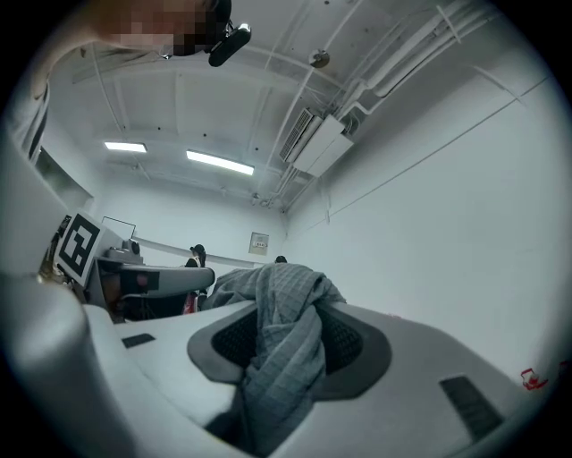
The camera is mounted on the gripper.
Looking through the camera, point (174, 210) is about 2.92 metres away.
Looking through the camera, point (285, 133) is about 2.13 metres away.
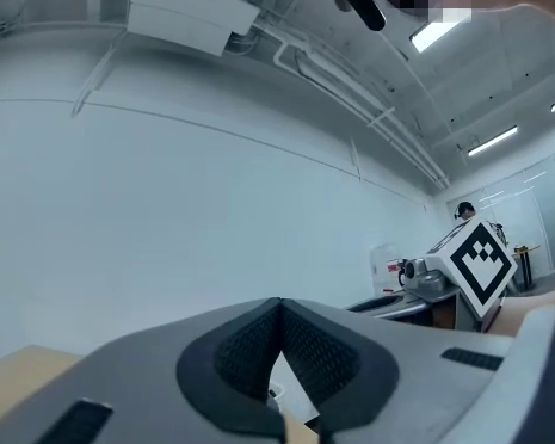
Looking through the camera, point (240, 247) is about 1.08 metres away.
Looking through the camera, point (438, 204) is about 4.01 metres away.
